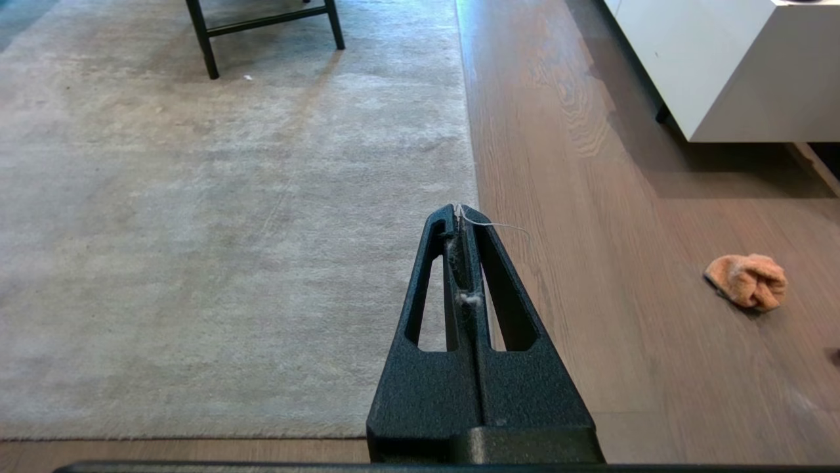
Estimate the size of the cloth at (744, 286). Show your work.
True size: about 10.3 cm
Opposite edges: (740, 306), (751, 254)
Apparent size = sqrt((751 - 740)^2 + (306 - 254)^2) = 53 px
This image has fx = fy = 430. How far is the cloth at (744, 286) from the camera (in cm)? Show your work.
Distance from the camera = focal length * true size / apparent size = 430 * 10.3 / 53 = 83.6 cm
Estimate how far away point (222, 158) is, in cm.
105.0
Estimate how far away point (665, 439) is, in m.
0.684
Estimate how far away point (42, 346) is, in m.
0.761
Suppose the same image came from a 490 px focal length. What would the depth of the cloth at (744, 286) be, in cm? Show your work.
Distance from the camera = focal length * true size / apparent size = 490 * 10.3 / 53 = 95.2 cm
